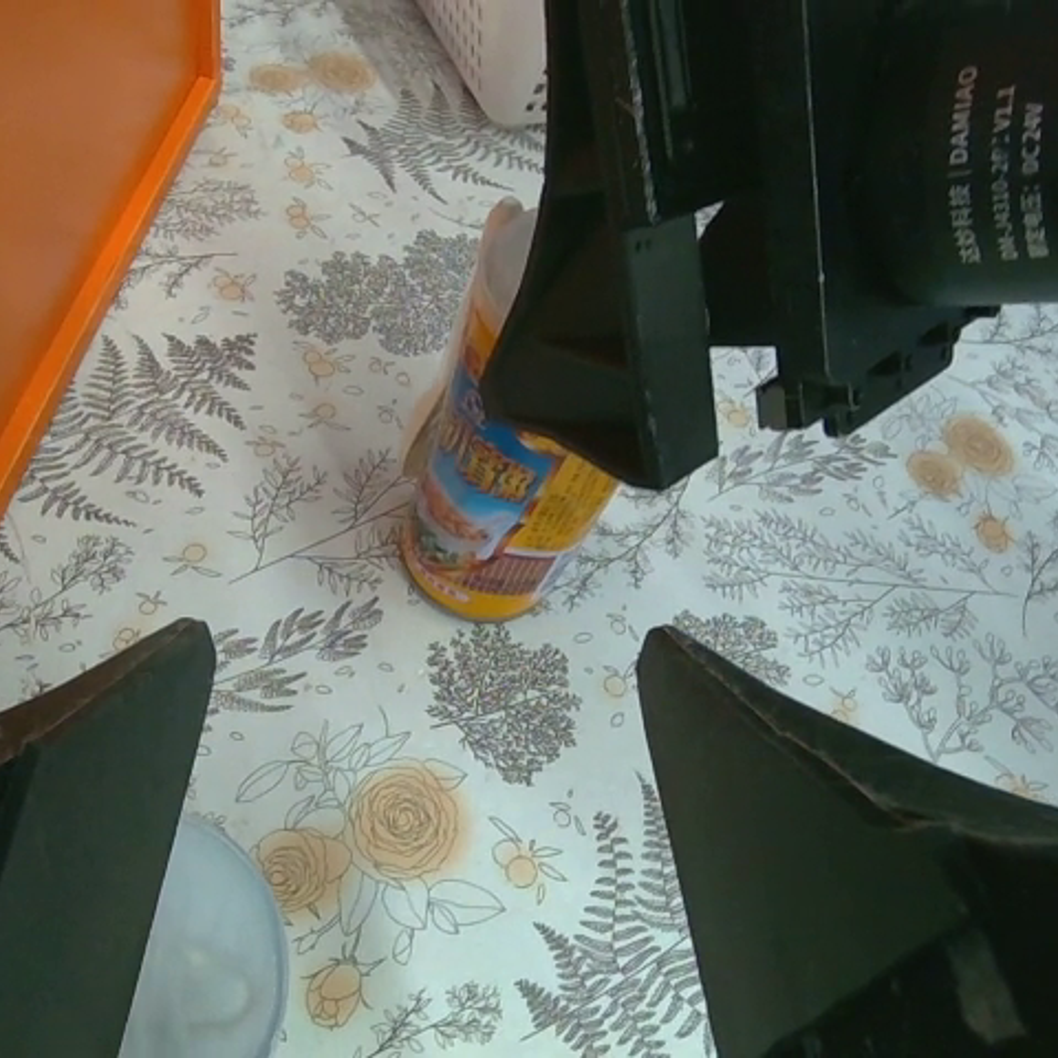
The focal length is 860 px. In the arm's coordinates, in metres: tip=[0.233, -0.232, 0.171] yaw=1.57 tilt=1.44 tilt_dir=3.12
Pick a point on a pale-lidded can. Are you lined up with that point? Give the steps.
Pale-lidded can: at (508, 505)
Going straight down, the gripper lands at: (318, 851)
Error right in the image ≈ 0.045 m
Error up in the image ≈ 0.090 m
Image right, in the arm's axes = (cos(yaw), sin(yaw)) = (cos(1.57), sin(1.57)) = (0.001, 1.000)
Image up, in the arm's axes = (-sin(yaw), cos(yaw)) = (-1.000, 0.001)
Move = error right * image right + error up * image up = 0.045 * (0.001, 1.000) + 0.090 * (-1.000, 0.001) = (-0.090, 0.045) m
Target = tip + move = (0.233, -0.232) + (-0.090, 0.045) = (0.143, -0.187) m
Length of the move = sqrt((-0.090)^2 + 0.045^2) = 0.101 m
Lined up (within 0.02 m)? 0.101 >= 0.02, so no
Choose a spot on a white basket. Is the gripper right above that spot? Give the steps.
White basket: at (492, 38)
Going straight down, the gripper lands at: (318, 851)
Error right in the image ≈ 0.053 m
Error up in the image ≈ 0.391 m
Image right, in the arm's axes = (cos(yaw), sin(yaw)) = (cos(1.57), sin(1.57)) = (0.001, 1.000)
Image up, in the arm's axes = (-sin(yaw), cos(yaw)) = (-1.000, 0.001)
Move = error right * image right + error up * image up = 0.053 * (0.001, 1.000) + 0.391 * (-1.000, 0.001) = (-0.391, 0.053) m
Target = tip + move = (0.233, -0.232) + (-0.391, 0.053) = (-0.158, -0.179) m
Length of the move = sqrt((-0.391)^2 + 0.053^2) = 0.395 m
Lined up (within 0.02 m)? 0.395 >= 0.02, so no
